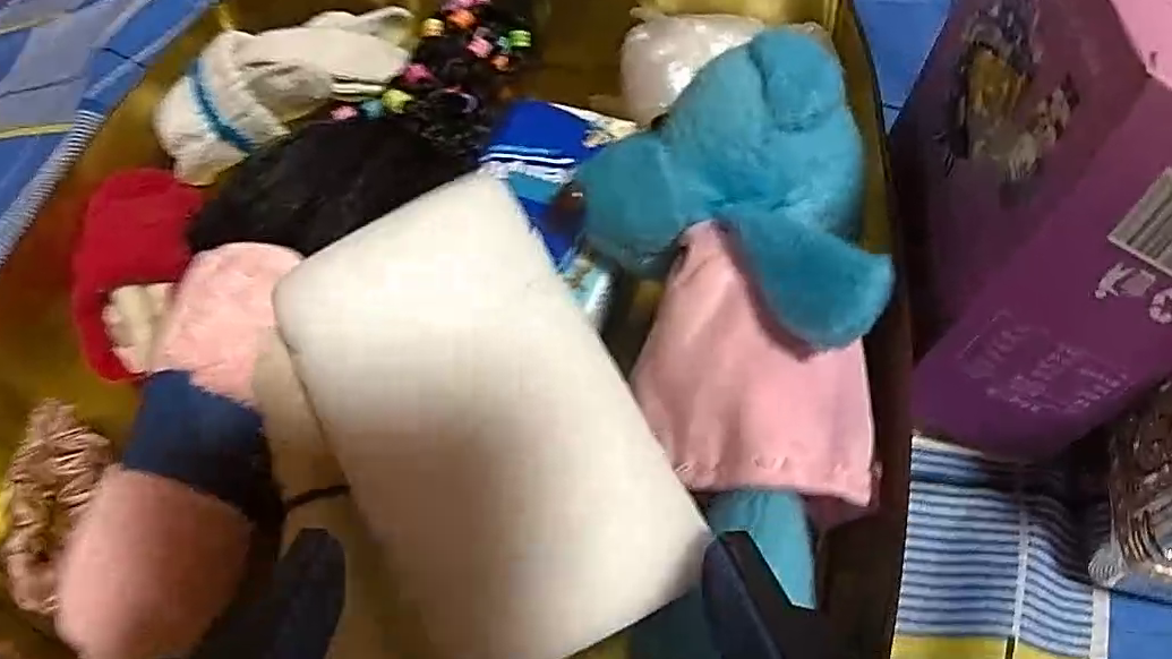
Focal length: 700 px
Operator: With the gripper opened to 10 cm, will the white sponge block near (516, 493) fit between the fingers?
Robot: Yes.
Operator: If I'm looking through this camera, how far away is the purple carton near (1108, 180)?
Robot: The purple carton near (1108, 180) appears at a camera distance of 8.1 cm.
